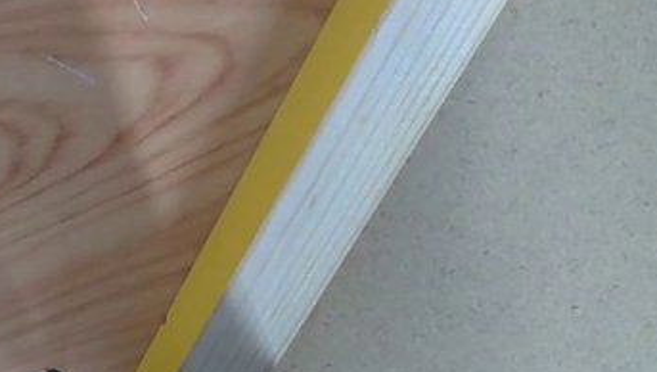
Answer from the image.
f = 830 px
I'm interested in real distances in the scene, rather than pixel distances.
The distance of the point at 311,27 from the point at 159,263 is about 0.047 meters.
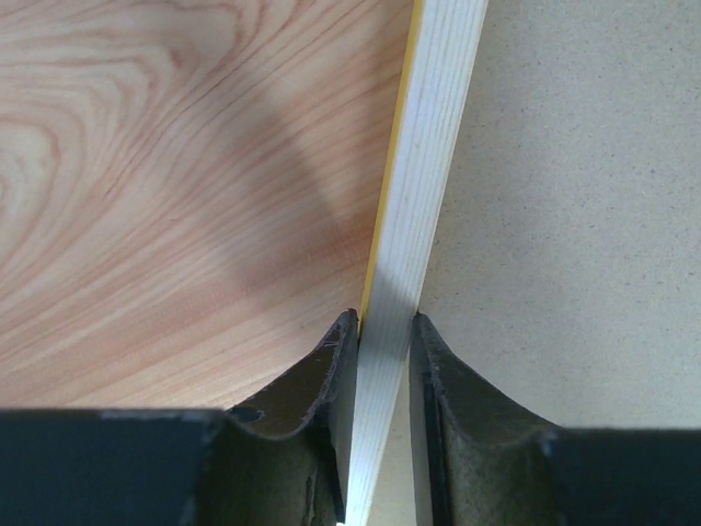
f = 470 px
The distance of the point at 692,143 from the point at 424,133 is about 0.082 meters.
